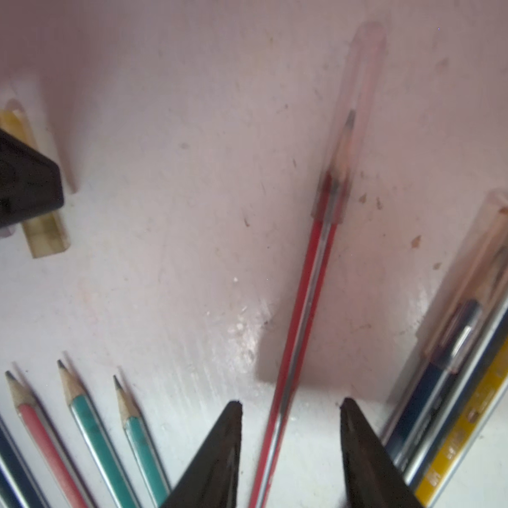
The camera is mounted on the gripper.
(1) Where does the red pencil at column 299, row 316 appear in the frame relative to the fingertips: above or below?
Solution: Above
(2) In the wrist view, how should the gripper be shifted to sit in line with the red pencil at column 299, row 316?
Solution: Right by 1 mm and up by 25 mm
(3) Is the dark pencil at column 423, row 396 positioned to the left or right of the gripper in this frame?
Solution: Right
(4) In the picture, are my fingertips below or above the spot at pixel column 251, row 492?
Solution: Above
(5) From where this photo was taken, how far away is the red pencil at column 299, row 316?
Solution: 100 mm
